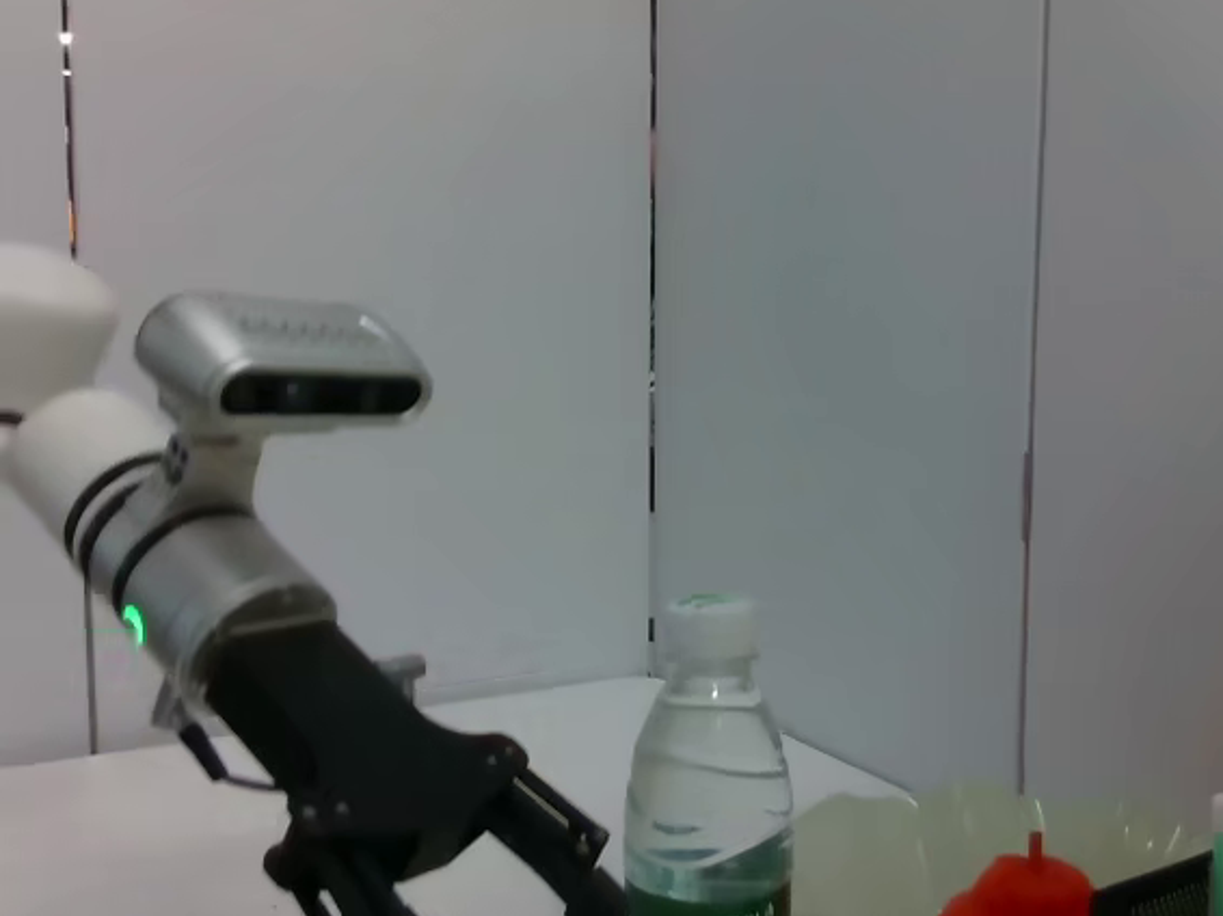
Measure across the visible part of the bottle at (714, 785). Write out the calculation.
Actual size ~ 5.7 cm
Endpoints: (629, 785), (789, 785)
Size in the image = 789 - 629 = 160 px
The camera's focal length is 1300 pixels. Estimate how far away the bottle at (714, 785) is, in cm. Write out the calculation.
Distance from the camera = focal length * actual size / size in the image = 1300 * 5.7 / 160 = 46.3 cm
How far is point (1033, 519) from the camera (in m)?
0.698
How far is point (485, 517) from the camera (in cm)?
98.2
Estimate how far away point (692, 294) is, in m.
0.988
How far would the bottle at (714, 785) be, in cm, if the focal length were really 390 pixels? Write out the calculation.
Distance from the camera = focal length * actual size / size in the image = 390 * 5.7 / 160 = 13.9 cm
